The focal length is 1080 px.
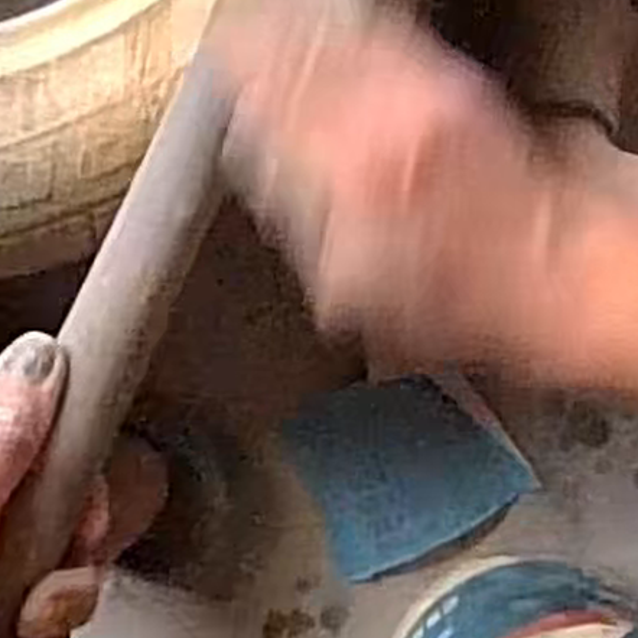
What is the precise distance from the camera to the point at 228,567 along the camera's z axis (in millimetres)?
692

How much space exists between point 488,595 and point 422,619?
4.4cm

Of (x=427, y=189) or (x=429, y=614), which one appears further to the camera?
(x=429, y=614)

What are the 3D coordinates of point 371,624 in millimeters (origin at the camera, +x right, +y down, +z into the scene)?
(35, 184, 702)

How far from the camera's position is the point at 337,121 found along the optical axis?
0.360 m

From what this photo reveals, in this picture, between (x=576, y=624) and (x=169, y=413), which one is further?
(x=169, y=413)

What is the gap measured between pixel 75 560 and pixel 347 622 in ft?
1.226

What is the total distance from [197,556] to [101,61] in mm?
339

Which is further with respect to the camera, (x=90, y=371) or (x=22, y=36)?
(x=22, y=36)

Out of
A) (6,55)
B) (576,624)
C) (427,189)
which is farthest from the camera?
(576,624)

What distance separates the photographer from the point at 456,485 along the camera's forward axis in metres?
0.692

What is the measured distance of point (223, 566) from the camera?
0.690 m

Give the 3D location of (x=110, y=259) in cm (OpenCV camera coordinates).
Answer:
(-6.7, -2.1, 36.5)

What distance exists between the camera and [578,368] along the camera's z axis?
0.363 metres

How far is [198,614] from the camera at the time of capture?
691 millimetres

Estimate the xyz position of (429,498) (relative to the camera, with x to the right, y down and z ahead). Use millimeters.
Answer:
(70, 110, 696)

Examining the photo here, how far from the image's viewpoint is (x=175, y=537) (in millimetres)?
681

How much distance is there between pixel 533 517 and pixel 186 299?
25.4cm

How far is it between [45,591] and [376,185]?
0.503ft

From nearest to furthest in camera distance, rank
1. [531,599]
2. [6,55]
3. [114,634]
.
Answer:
[6,55]
[531,599]
[114,634]

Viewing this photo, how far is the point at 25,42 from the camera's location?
46.4cm

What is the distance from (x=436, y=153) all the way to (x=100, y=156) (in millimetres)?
164

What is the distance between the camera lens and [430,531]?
0.698 m
